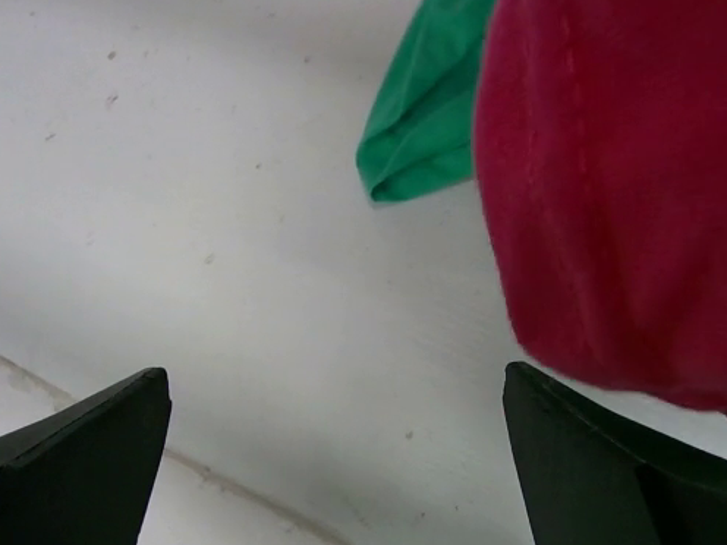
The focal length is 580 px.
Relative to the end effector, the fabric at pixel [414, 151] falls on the right.
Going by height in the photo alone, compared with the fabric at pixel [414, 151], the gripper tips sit lower.
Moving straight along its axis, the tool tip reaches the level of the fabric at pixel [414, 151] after 156 mm.
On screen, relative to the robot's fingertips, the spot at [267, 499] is lower.
